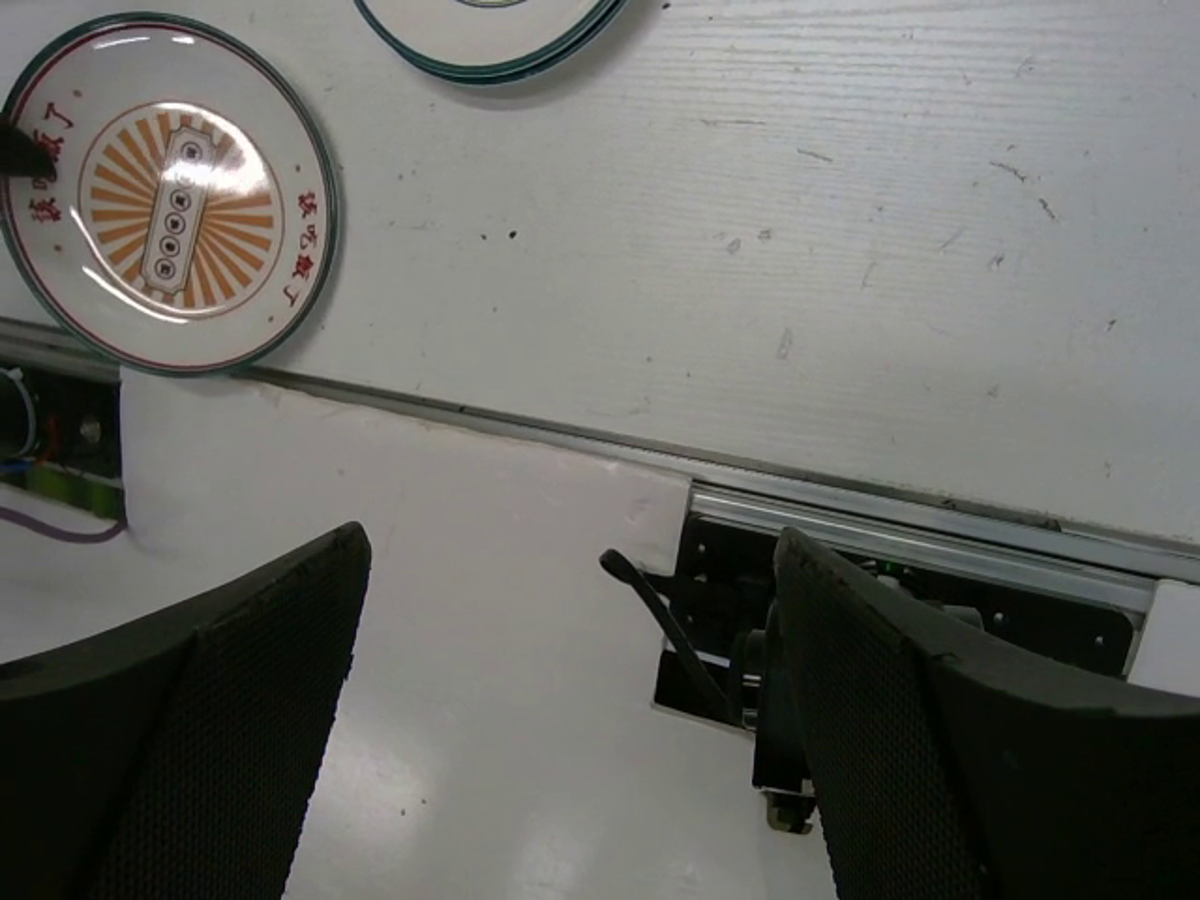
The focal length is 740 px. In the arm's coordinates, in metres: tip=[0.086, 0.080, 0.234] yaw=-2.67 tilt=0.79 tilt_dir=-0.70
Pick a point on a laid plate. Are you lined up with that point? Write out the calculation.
Laid plate: pixel (177, 244)
Where the gripper would land if lowered straight down: (759, 424)
Offset right in the picture ≈ -0.363 m
Offset up in the picture ≈ 0.098 m
Picture right, in the arm's axes = (cos(yaw), sin(yaw)) = (cos(-2.67), sin(-2.67)) = (-0.891, -0.454)
Picture up, in the arm's axes = (-sin(yaw), cos(yaw)) = (0.454, -0.891)
Move = offset right · picture right + offset up · picture up = -0.363 · (-0.891, -0.454) + 0.098 · (0.454, -0.891) = (0.368, 0.077) m
Goal = tip + move = (0.086, 0.080) + (0.368, 0.077) = (0.454, 0.157) m
Length of the move = √(0.368² + 0.077²) = 0.376 m
Lined up (within 0.02 m)? 0.376 ≥ 0.02, so no
